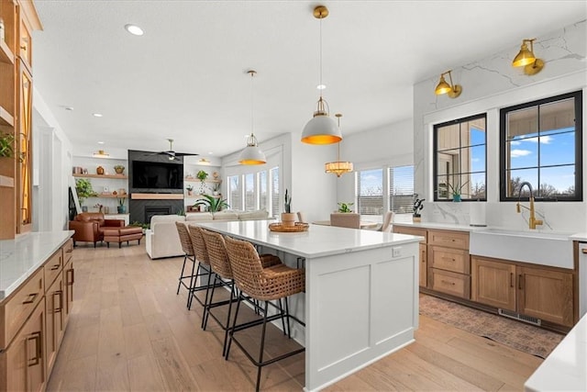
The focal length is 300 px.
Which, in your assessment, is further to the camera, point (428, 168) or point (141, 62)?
point (428, 168)

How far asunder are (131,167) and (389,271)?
9.37 m

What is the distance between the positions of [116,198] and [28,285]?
9.27m

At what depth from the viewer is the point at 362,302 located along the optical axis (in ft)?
6.81

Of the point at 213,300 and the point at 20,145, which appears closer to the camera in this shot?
the point at 20,145

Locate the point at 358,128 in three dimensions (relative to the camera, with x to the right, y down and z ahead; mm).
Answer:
(1488, -1540, 6828)

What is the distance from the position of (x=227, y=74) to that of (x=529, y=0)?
124 inches

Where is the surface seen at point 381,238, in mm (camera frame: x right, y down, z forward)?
(696, 335, 2359)

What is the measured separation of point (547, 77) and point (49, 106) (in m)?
6.93

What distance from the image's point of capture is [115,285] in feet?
13.3

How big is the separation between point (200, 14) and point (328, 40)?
1247mm

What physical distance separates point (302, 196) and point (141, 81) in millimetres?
4256

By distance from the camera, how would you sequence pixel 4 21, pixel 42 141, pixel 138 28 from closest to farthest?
pixel 4 21 → pixel 138 28 → pixel 42 141

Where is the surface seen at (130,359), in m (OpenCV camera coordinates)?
(-1.22, 1.23, 2.23)

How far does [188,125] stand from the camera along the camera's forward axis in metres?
6.48

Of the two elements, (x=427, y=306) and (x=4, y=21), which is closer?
(x=4, y=21)

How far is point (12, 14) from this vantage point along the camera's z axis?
219cm

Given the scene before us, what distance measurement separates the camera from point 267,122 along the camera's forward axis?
248 inches

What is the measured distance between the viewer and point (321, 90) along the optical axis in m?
4.42

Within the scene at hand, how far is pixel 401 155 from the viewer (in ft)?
20.3

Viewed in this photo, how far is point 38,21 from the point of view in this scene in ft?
8.68

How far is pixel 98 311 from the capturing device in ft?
10.3

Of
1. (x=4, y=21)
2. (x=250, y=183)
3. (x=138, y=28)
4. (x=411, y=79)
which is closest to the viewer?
(x=4, y=21)
